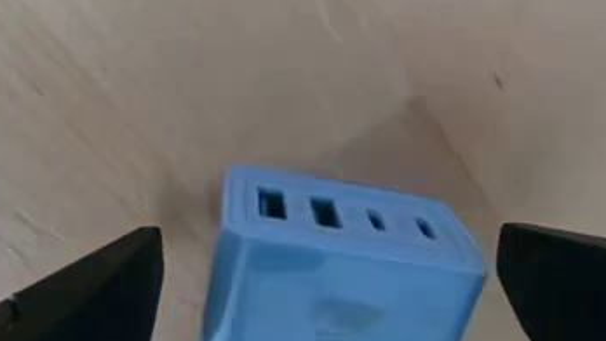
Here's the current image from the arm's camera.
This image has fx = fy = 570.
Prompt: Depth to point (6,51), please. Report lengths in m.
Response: 0.098m.

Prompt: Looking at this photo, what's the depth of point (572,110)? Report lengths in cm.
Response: 11.3cm.

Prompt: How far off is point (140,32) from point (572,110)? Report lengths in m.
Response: 0.085m.

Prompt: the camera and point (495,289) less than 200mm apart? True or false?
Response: True.

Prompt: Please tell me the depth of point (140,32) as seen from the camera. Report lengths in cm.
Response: 9.9cm.

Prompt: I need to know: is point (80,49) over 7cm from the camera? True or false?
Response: True.

